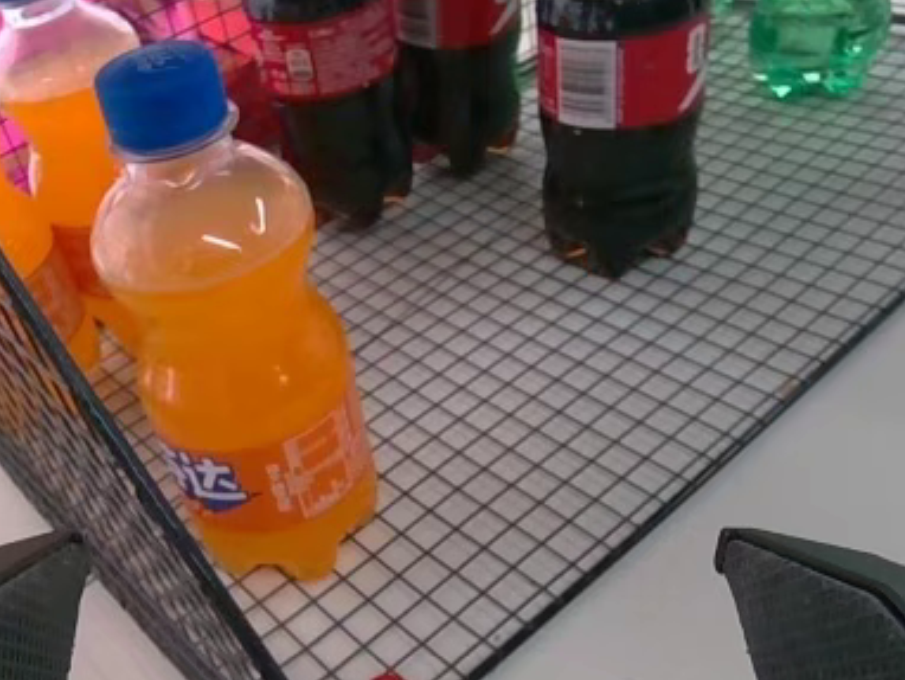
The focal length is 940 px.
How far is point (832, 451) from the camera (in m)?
0.294
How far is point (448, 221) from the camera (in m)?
0.433
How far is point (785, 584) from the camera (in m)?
0.093
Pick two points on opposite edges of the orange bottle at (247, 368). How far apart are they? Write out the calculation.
Physical size ≈ 16.0 cm
Edge pixels: (143, 48), (316, 577)
Apparent size = √((316 − 143)² + (577 − 48)²) = 557 px
